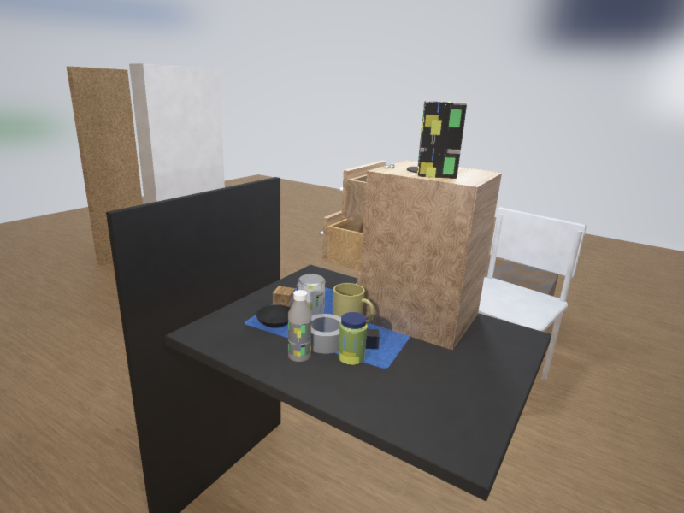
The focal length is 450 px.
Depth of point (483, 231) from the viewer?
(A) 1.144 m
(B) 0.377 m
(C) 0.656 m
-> A
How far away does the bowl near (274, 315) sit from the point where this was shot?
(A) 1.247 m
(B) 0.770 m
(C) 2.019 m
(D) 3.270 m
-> A
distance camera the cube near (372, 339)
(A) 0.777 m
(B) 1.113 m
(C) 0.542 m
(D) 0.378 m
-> B
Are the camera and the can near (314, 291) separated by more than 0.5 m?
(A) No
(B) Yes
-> B
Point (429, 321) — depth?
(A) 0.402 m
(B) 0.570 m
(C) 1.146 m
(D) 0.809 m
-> C
